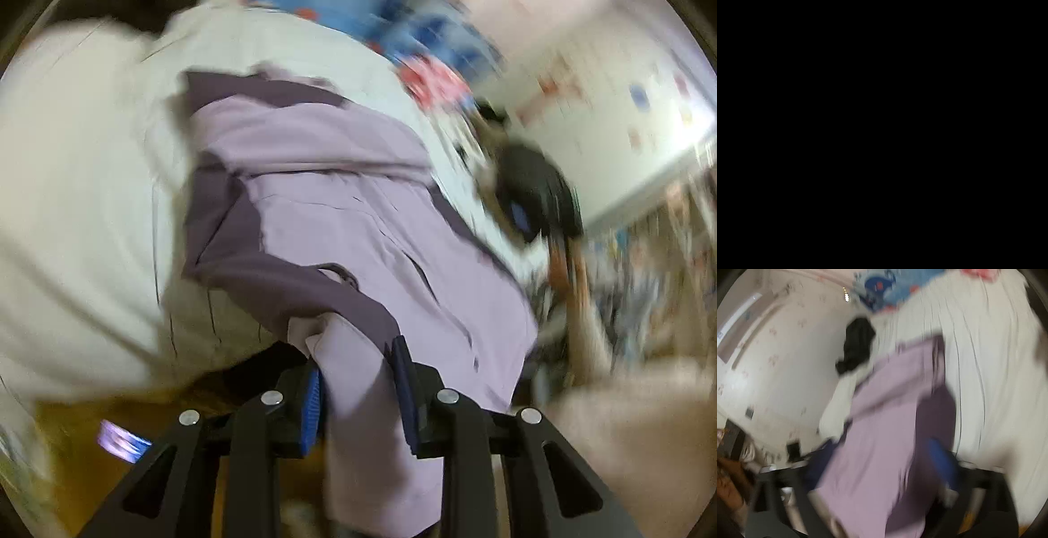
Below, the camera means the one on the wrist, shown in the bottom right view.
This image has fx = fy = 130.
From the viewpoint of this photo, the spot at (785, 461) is 32.8 inches away.
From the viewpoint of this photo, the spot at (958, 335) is 12.3 inches away.
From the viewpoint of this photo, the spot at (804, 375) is 40.8 inches away.
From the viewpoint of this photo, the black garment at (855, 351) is 34.8 inches away.
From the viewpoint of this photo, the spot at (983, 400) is 8.0 inches away.
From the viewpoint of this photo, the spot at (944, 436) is 9.5 inches away.
